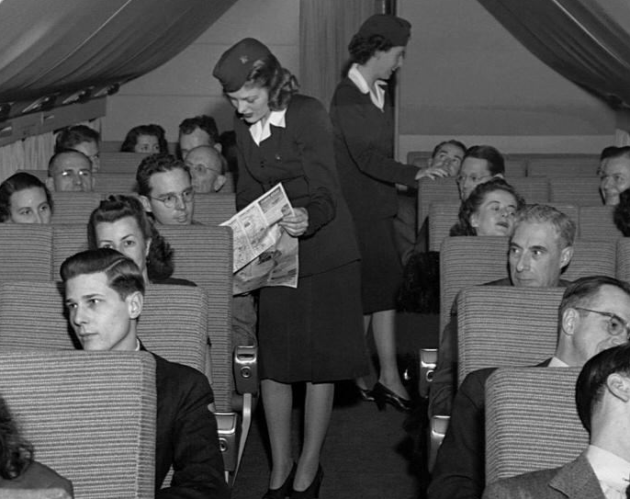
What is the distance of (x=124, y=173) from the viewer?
8.37 meters

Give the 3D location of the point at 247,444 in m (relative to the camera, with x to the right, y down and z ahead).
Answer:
(-0.33, 0.95, 6.80)

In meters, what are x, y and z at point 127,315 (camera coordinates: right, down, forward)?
(-0.52, 0.18, 3.83)

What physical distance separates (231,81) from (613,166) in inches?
99.8

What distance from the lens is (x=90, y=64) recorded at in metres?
9.22

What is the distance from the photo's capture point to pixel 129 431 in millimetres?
3072

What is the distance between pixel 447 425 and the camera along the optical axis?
14.0 feet

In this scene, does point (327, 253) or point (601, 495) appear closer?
point (601, 495)

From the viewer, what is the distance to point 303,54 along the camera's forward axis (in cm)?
1332

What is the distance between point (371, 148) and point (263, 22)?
603 centimetres

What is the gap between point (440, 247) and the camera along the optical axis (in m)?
6.11

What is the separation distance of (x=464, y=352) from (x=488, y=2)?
7736 mm

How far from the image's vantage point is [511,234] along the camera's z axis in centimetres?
512

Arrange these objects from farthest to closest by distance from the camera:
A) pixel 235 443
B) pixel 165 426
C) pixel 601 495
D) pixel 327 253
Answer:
pixel 327 253 > pixel 235 443 > pixel 165 426 > pixel 601 495

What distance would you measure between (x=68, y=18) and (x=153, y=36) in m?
3.41

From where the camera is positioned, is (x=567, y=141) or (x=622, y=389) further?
(x=567, y=141)

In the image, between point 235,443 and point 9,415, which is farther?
point 235,443

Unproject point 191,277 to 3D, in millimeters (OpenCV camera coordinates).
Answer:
(-462, 106, 5211)

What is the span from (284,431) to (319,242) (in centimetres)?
79

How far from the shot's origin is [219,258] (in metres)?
5.22

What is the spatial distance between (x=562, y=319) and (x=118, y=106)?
9493 millimetres

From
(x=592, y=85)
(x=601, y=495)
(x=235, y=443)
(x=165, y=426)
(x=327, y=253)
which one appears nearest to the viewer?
(x=601, y=495)

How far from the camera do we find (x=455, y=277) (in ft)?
17.6
